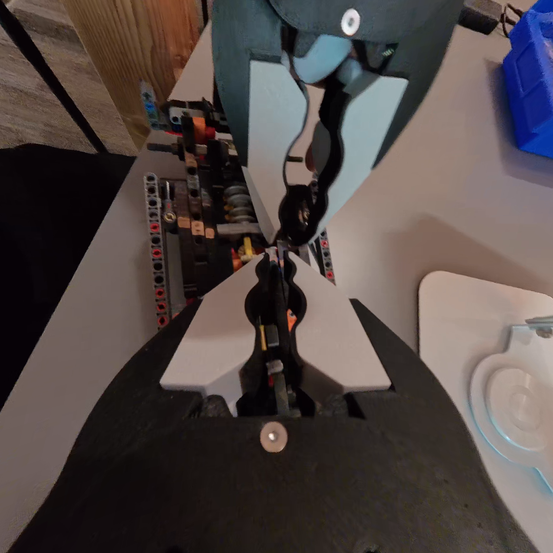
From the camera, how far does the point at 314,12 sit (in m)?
0.077

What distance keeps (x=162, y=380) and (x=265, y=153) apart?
10.4cm

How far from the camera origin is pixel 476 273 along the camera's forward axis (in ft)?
0.802

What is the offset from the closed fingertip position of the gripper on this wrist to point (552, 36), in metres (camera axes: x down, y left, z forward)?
(-0.324, -0.390, 0.175)

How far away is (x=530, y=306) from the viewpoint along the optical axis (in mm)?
236

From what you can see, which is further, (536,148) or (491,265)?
(536,148)

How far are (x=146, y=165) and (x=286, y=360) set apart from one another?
0.738 feet

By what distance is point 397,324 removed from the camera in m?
0.215

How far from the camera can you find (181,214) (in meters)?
0.151

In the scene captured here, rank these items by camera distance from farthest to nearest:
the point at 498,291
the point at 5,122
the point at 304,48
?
the point at 5,122
the point at 498,291
the point at 304,48

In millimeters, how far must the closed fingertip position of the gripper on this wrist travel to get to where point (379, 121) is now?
87

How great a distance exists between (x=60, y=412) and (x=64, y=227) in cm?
22.5

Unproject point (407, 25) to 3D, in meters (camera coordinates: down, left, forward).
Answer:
(-0.091, -0.048, 0.084)

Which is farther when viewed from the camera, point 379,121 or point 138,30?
point 138,30

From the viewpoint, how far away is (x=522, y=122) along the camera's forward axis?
30.6 centimetres

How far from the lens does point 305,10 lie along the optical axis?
7.6 cm

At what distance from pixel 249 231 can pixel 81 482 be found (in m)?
0.138

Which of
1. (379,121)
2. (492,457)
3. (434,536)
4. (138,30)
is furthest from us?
(138,30)

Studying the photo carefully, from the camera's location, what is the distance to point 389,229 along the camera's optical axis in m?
0.246

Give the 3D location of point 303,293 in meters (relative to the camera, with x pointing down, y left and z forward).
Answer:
(0.007, -0.011, 0.097)

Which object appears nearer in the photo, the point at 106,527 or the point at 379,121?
the point at 106,527

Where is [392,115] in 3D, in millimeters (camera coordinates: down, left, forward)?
(-76, -55, 110)

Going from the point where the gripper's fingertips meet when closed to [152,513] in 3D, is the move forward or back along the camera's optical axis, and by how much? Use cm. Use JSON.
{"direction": "back", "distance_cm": 11.3}

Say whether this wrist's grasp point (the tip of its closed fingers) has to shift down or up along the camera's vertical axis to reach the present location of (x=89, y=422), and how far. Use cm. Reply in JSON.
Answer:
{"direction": "down", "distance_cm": 5.0}

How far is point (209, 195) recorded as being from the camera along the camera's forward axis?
0.160m

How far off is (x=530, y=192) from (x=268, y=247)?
358 millimetres

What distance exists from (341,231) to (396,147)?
144 mm
